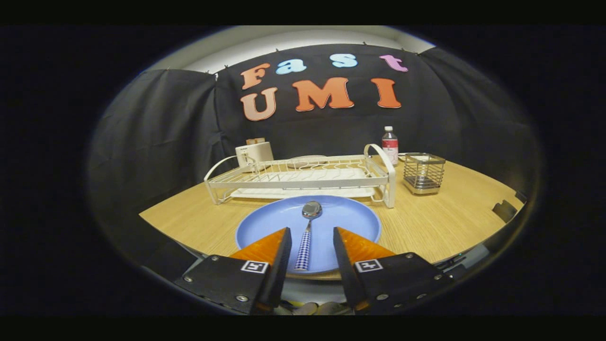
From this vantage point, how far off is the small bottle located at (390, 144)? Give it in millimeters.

494 mm

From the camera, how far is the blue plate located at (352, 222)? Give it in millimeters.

221 mm

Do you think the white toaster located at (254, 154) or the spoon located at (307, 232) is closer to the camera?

The spoon

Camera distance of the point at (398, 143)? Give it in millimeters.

772 mm

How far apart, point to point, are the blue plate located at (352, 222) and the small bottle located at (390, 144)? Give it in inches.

16.4 in

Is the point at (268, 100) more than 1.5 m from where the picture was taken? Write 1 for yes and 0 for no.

0

